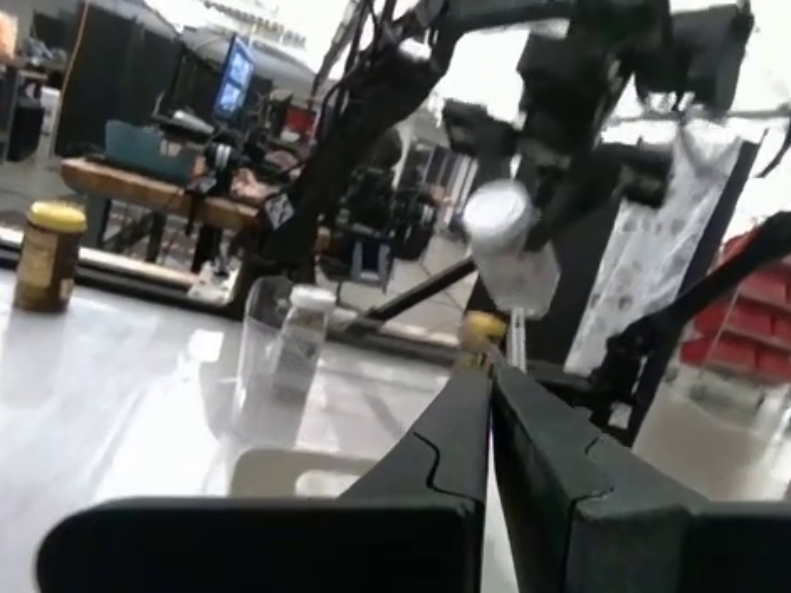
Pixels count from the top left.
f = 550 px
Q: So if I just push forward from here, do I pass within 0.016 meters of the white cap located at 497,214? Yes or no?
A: no
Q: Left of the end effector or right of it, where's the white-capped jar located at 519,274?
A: right
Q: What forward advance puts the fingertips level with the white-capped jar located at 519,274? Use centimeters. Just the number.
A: 27.7
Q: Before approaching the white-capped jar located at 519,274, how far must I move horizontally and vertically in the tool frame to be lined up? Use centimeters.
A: 4.4 right / 6.3 down
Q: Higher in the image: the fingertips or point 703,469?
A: the fingertips
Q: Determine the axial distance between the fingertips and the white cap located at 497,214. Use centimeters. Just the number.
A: 27.0
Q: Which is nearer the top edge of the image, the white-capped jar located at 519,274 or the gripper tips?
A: the white-capped jar located at 519,274
